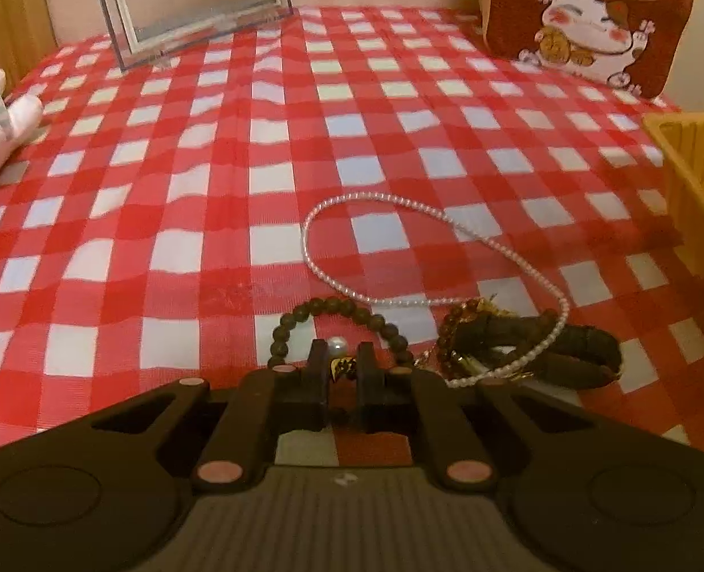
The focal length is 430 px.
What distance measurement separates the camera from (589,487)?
53mm

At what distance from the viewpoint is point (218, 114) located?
291mm

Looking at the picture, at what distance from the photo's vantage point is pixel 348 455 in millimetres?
156

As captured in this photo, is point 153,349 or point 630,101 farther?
point 630,101

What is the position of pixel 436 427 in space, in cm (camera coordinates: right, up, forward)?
(1.6, -2.7, 7.6)

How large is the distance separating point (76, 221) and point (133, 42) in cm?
23.2

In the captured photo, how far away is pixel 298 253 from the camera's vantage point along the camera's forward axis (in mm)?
216

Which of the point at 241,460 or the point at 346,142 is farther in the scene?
the point at 346,142

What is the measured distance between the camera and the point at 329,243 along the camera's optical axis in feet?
0.723

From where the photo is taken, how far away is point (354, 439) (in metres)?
0.160

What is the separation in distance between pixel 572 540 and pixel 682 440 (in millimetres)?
176

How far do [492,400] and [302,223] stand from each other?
16.5cm

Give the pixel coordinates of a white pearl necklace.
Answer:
[354, 196]

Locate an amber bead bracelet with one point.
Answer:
(450, 338)

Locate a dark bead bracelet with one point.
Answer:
(333,307)

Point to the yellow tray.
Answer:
[699,181]

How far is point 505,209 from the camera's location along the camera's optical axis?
0.793ft

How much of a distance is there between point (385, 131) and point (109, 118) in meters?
0.234

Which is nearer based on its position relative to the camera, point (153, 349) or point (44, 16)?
point (153, 349)

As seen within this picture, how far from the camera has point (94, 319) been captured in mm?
182

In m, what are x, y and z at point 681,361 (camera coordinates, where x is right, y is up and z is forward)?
(0.180, -0.046, 0.178)
